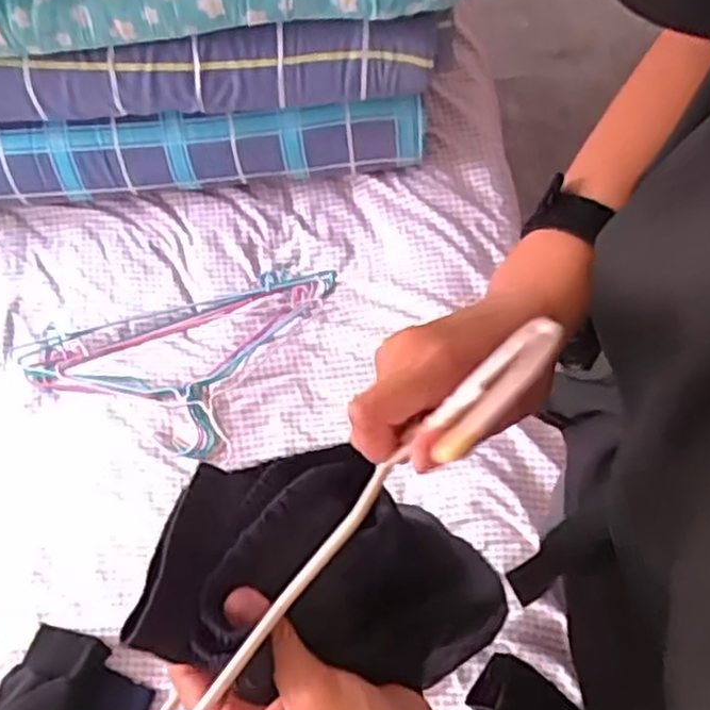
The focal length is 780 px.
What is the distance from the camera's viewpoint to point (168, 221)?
1167 millimetres

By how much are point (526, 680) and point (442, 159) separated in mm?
917

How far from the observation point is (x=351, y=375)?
3.458 ft

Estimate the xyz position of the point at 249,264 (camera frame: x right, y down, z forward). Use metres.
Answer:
(-0.152, -0.127, 1.135)

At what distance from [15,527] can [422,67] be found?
76.6 centimetres

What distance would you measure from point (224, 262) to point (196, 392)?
0.679ft

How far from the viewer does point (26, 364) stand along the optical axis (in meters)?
1.068

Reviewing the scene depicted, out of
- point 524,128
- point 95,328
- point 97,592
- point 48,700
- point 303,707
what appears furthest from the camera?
point 524,128

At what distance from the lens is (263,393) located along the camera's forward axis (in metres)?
1.052

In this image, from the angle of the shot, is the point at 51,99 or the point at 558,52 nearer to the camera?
the point at 51,99

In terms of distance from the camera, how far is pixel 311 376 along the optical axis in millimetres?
1057

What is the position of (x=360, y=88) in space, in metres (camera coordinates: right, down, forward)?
(0.007, -0.330, 1.004)

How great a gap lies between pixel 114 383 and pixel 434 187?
53.0 centimetres

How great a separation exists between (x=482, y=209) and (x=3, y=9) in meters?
0.636

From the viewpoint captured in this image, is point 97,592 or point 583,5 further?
point 583,5

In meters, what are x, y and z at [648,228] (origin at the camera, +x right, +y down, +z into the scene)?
(0.108, -0.046, 0.292)

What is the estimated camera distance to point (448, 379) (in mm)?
328

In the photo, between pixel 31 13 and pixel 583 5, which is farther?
pixel 583 5

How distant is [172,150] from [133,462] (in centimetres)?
43.0

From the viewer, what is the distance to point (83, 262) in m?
1.148

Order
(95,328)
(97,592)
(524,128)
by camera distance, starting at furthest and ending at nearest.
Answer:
1. (524,128)
2. (95,328)
3. (97,592)

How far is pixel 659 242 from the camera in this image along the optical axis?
0.924 ft

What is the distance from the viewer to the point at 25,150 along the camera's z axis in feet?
3.510
